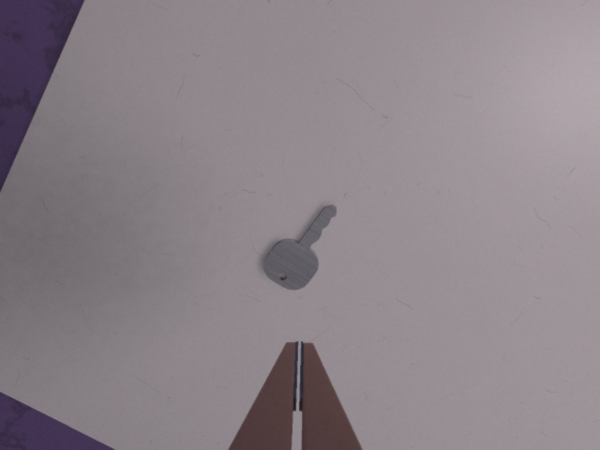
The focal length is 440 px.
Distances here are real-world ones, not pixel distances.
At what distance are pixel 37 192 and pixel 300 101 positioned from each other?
13.1 centimetres

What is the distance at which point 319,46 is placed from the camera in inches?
7.03

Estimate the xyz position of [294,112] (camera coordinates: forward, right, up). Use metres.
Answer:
(0.189, -0.002, 0.048)

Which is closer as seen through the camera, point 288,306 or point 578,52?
point 578,52

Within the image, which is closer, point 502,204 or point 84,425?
point 502,204

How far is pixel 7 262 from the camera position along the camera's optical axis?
0.225 metres

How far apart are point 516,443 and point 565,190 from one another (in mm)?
153

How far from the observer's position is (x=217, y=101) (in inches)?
7.45

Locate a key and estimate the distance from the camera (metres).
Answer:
(297,255), 0.212 metres

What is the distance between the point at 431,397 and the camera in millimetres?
245

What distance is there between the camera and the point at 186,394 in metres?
0.253

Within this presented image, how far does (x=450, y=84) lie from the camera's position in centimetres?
18.2

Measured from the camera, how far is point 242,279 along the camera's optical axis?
0.222 meters

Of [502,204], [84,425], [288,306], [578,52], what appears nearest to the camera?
[578,52]

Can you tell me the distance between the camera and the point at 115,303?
0.760 ft

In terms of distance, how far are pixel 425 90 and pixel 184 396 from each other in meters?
0.206

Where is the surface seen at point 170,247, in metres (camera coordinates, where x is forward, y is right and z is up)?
(0.217, -0.064, -0.011)

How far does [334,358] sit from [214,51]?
0.163 metres
